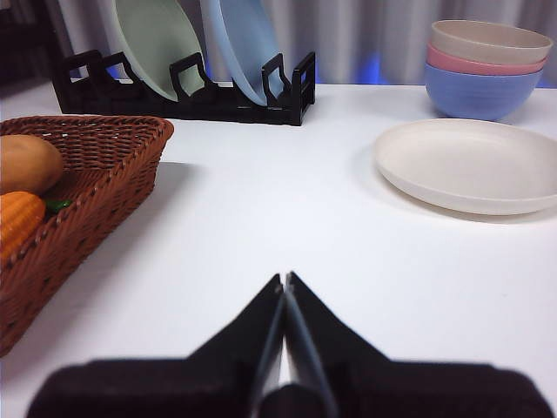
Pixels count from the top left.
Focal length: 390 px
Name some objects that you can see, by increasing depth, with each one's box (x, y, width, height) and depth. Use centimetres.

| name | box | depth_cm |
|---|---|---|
| orange corn | [0, 192, 45, 75] | 28.6 |
| brown potato | [0, 135, 64, 60] | 33.8 |
| brown wicker basket | [0, 116, 173, 240] | 41.7 |
| white plate | [374, 118, 183, 97] | 42.5 |
| blue bowl | [426, 64, 116, 57] | 49.0 |
| pink bowl | [427, 43, 120, 33] | 50.9 |
| beige bowl | [431, 20, 122, 44] | 56.7 |
| blue plate | [209, 0, 75, 106] | 59.9 |
| white plate | [111, 0, 93, 101] | 60.5 |
| black dish rack | [52, 50, 264, 76] | 64.0 |
| gray curtain | [58, 0, 499, 87] | 70.8 |

